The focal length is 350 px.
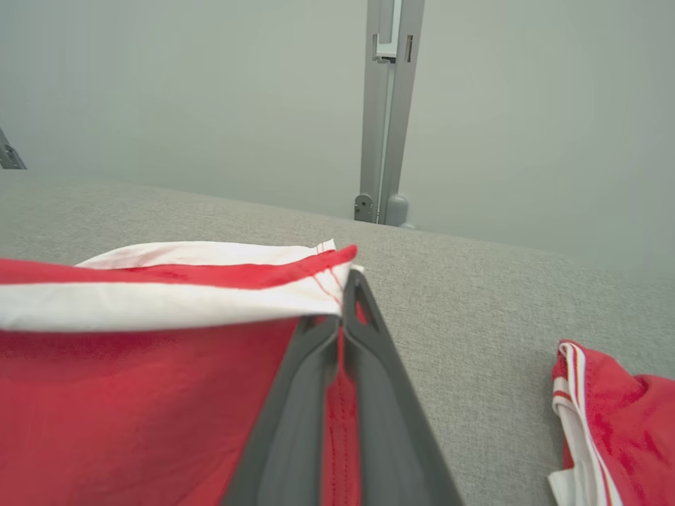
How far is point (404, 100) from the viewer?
55.1 centimetres

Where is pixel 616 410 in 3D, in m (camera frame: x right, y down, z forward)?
(0.156, 0.088, 0.194)

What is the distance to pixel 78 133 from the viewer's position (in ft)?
2.593

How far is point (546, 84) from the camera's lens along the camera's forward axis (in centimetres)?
48.4

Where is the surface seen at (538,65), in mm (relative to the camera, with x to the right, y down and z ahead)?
(275, -257, 473)

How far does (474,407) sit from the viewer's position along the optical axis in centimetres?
21.8

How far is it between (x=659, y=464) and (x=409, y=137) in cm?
51.6

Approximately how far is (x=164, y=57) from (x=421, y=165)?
0.506 meters

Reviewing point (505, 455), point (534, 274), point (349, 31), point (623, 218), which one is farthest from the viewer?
point (623, 218)

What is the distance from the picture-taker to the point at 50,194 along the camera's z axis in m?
0.423

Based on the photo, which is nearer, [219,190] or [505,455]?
[505,455]

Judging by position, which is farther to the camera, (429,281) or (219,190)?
(219,190)

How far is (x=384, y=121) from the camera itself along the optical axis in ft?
1.899

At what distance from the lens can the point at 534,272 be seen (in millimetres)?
332

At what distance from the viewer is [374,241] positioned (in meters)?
0.362

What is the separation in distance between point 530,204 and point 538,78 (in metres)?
0.204

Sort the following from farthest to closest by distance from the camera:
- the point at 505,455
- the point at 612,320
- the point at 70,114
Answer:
the point at 70,114
the point at 612,320
the point at 505,455

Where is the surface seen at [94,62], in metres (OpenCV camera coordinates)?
(-0.485, -0.380, 0.660)

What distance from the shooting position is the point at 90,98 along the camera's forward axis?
716mm

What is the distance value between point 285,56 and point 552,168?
1.511ft

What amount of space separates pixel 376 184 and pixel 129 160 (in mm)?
586

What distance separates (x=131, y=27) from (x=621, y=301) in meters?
0.814

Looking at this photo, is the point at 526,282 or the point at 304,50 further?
the point at 304,50
